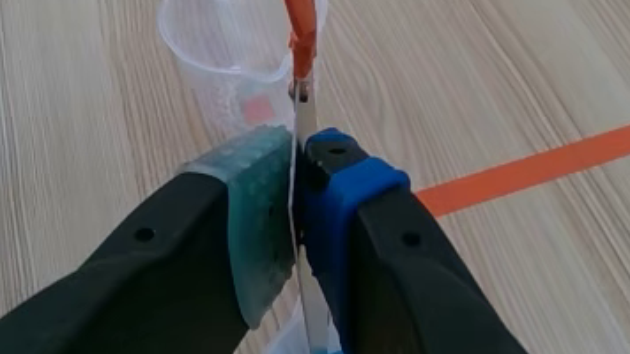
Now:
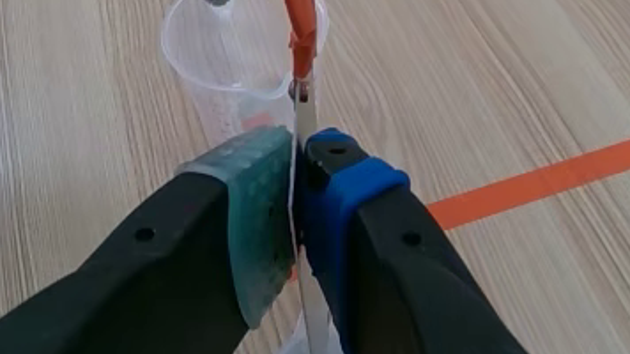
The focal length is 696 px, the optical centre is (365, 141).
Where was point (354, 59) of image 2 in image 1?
[353, 42]
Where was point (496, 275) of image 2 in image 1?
[494, 260]
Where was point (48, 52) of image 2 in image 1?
[45, 33]
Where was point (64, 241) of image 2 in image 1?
[61, 224]
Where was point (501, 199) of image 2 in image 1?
[500, 183]
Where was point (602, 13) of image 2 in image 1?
out of view
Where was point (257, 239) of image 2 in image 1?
on the gripper
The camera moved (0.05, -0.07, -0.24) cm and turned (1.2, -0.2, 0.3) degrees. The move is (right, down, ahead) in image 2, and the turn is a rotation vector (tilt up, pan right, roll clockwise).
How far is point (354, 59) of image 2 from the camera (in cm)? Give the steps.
In image 1: (353, 42)
Lens distortion: small
Without the rotation = (353, 42) rotated by (-1.2, 0.2, -0.3) degrees = (355, 57)
Disparity in y = 57 - 59 = -2 px, too small to triangulate
Depth by eye ≈ 49.8 cm
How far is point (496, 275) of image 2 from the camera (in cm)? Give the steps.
In image 1: (494, 260)
Lens distortion: small
Without the rotation = (494, 260) rotated by (-1.2, 0.2, -0.3) degrees = (498, 274)
Disparity in x = 498 - 496 = 2 px, too small to triangulate
Depth by eye ≈ 40.0 cm
